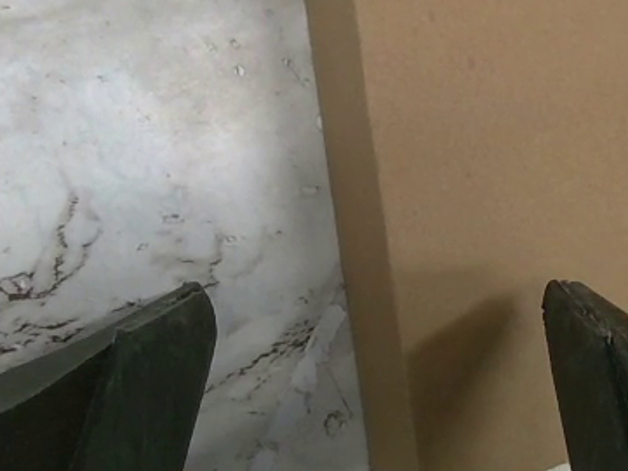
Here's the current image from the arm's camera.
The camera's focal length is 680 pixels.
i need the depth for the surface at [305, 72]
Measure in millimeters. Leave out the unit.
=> 170
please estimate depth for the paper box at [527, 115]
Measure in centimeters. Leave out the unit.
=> 15.5
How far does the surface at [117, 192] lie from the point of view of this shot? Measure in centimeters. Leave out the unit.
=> 15.5
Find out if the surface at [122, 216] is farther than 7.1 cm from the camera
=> Yes.
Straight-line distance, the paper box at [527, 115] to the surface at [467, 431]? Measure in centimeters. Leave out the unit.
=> 7.4
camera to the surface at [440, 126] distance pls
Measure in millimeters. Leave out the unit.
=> 147
